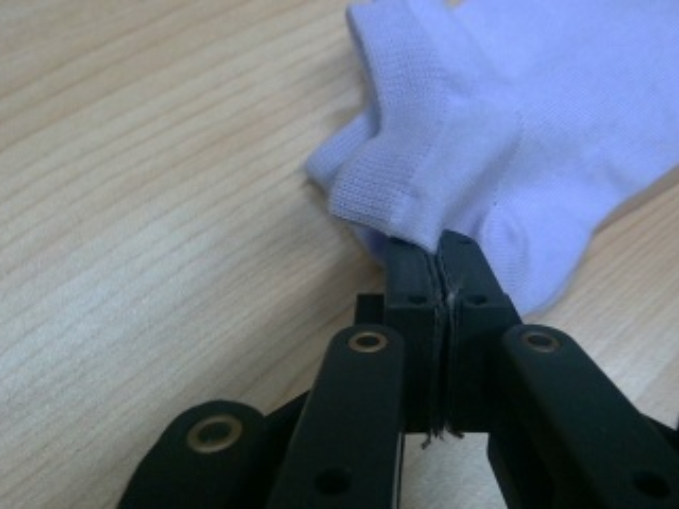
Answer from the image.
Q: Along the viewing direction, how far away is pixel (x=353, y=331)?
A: It's about 0.074 m away.
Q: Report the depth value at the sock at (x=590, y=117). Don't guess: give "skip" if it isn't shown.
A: It's about 0.125 m away.
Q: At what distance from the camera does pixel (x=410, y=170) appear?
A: Roughly 0.095 m from the viewpoint.
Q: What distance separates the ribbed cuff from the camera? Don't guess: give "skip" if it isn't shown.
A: About 0.094 m.
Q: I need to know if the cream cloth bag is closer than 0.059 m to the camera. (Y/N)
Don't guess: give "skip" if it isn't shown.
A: skip
